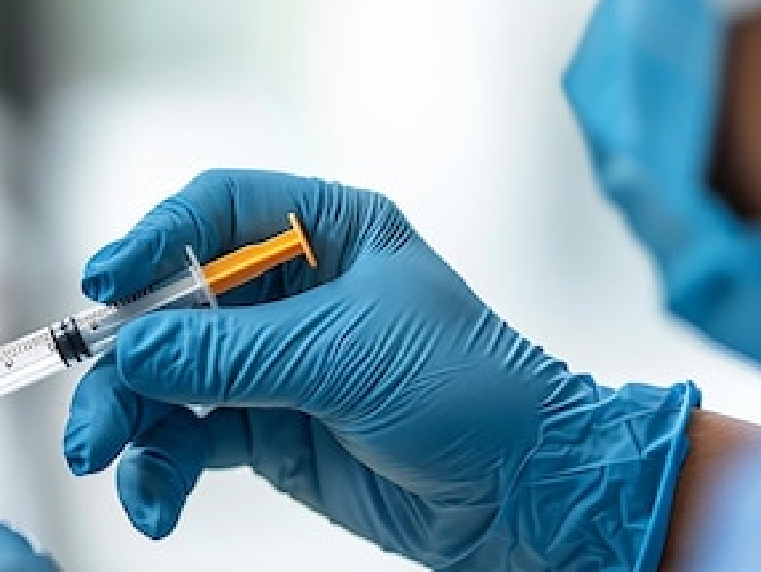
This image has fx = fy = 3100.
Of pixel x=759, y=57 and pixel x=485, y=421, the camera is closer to pixel x=759, y=57.
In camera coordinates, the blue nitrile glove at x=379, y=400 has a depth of 84.1 cm.
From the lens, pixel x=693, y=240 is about 75.1 cm away.
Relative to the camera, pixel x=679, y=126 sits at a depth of 75.4 cm.
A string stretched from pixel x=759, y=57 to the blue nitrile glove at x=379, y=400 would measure 15.4 cm.
